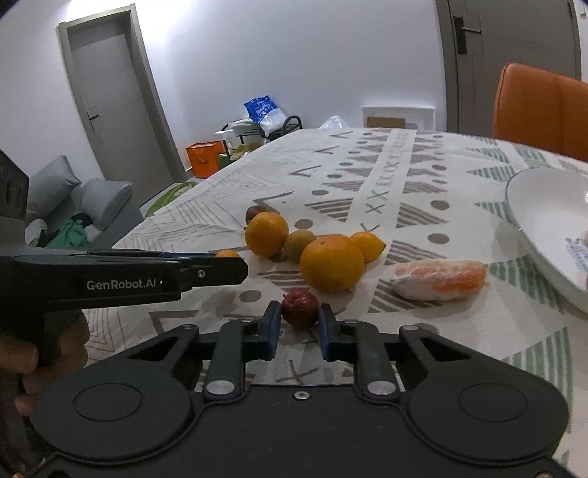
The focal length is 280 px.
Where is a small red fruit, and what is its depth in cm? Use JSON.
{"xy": [299, 307], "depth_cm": 13.7}
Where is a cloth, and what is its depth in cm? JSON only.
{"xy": [367, 176], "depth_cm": 31.0}
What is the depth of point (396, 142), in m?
0.40
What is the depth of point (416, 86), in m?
1.30
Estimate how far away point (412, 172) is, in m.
0.30
